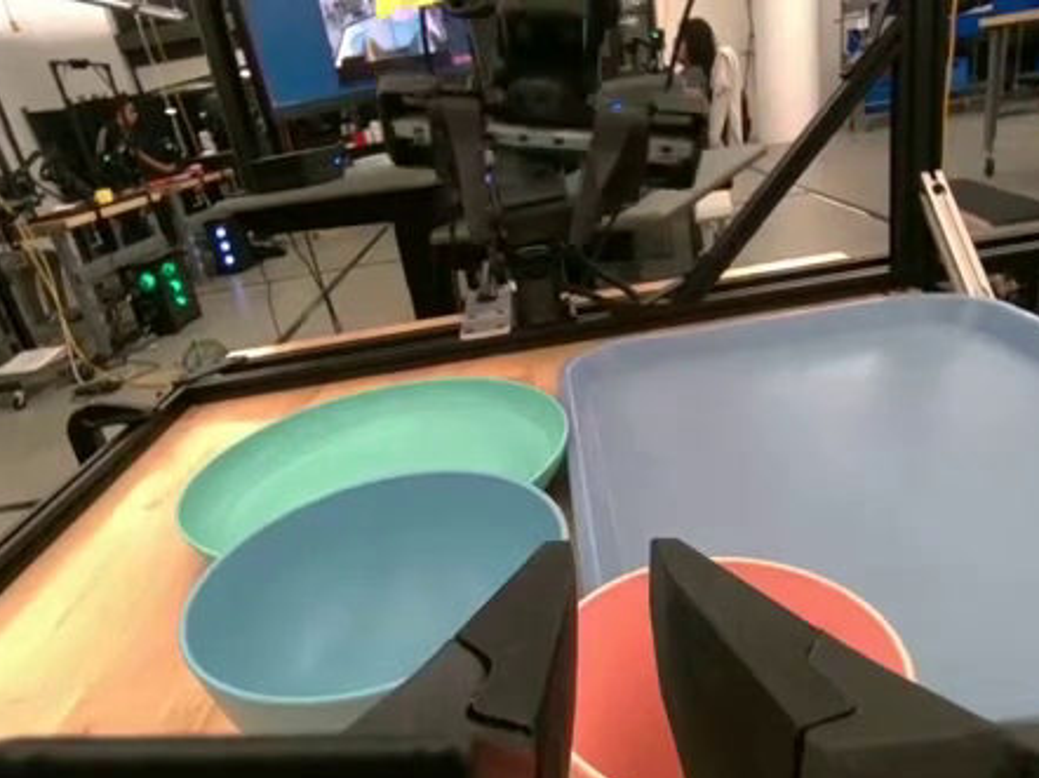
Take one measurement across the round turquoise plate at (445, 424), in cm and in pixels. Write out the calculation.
True size ≈ 26.1 cm
Edges: (182, 497), (564, 415)
Size in pixels = √((564 - 182)² + (497 - 415)²) = 391 px
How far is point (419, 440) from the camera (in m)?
0.586
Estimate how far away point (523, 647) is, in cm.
7.3
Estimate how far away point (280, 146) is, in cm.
125.4
